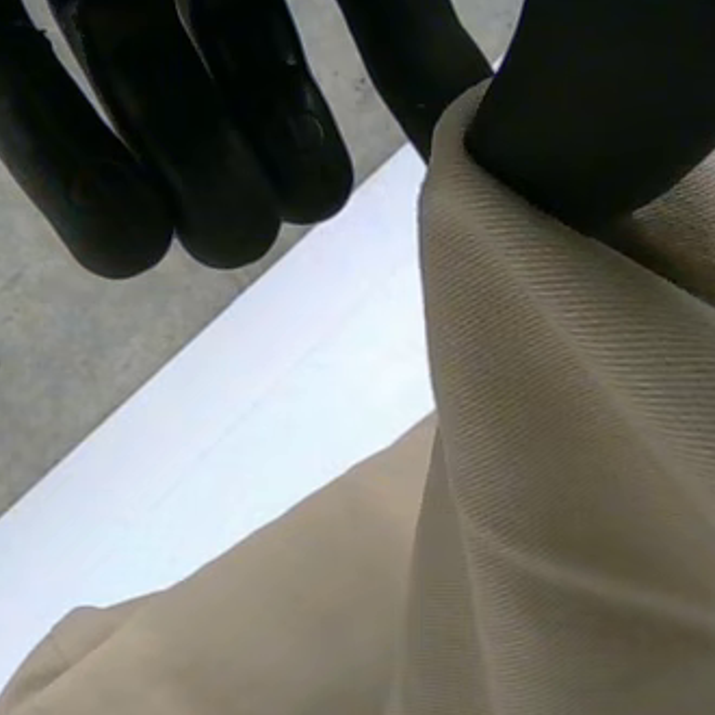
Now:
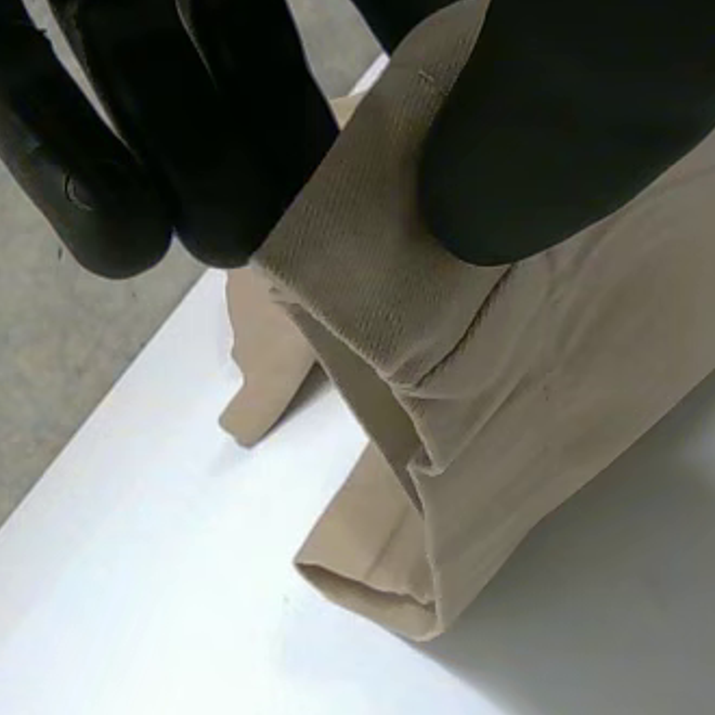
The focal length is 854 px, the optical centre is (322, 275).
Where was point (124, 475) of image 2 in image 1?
[39, 594]
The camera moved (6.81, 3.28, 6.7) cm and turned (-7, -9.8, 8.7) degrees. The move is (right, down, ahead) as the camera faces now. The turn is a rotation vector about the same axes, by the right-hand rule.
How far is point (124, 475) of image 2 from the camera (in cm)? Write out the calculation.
Same point in image 1: (39, 594)
Lens distortion: small
Corrected for the turn = (39, 594) rotated by (7, 9.8, -8.7) degrees = (240, 496)
Parallax in x = 240 - 124 = 116 px
Pixels from centre = 240 - 322 = -82 px
Depth = (focal length * move right - pixels from centre * move ahead) / parallax = (854 * 6.81 - (-82) * 6.7) / 116 = (5815.74 - (-549.4)) / 116 = 6365.14 / 116 = 54.9 cm
